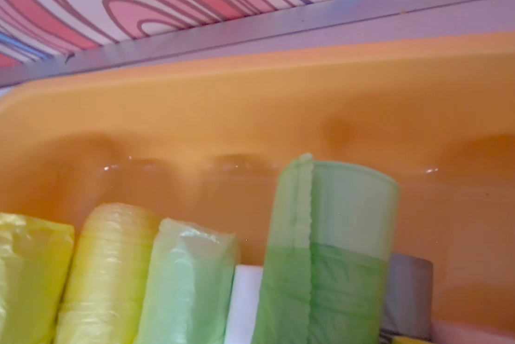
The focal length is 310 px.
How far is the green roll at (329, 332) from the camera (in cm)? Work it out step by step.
True span ~ 3.8 cm
Edge pixels: (256, 320), (378, 340)
Span in the image = sqrt((378 - 256)**2 + (340 - 320)**2) = 124 px
Depth = focal length * true span / span in the image = 310 * 3.8 / 124 = 9.5 cm
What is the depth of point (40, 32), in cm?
27.8
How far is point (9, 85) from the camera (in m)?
0.308
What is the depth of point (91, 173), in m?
0.226
